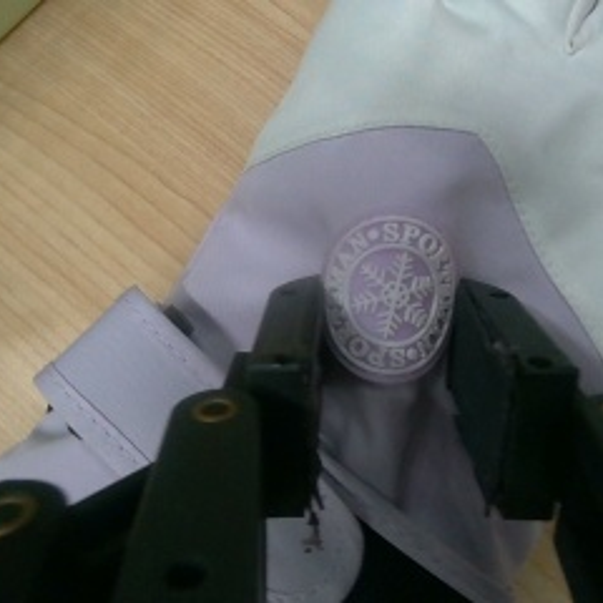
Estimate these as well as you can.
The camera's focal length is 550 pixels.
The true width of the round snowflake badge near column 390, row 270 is 2.3 centimetres.
